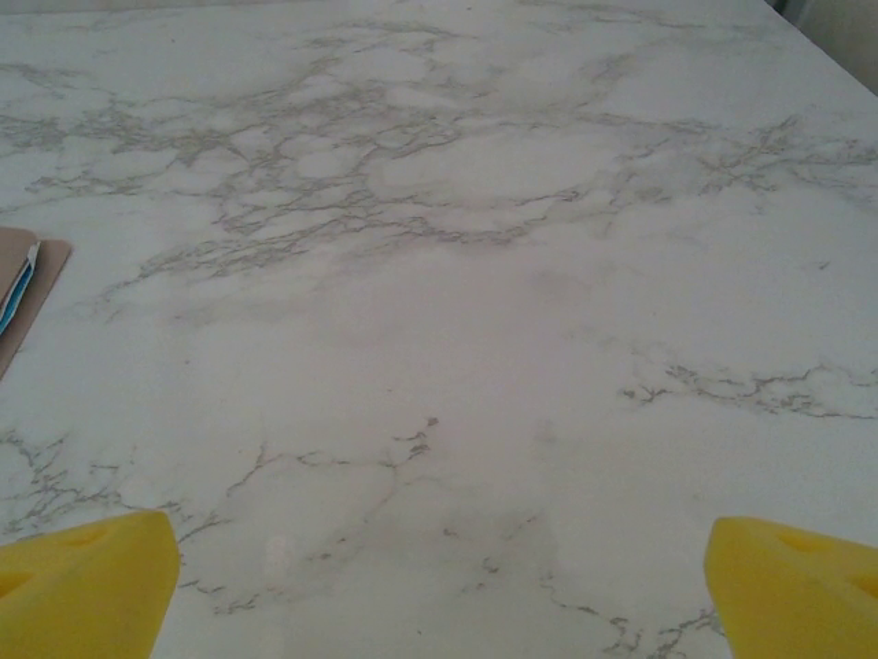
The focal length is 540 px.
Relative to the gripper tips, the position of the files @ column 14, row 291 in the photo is higher.
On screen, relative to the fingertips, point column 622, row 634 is lower.
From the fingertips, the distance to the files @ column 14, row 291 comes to 8 inches.
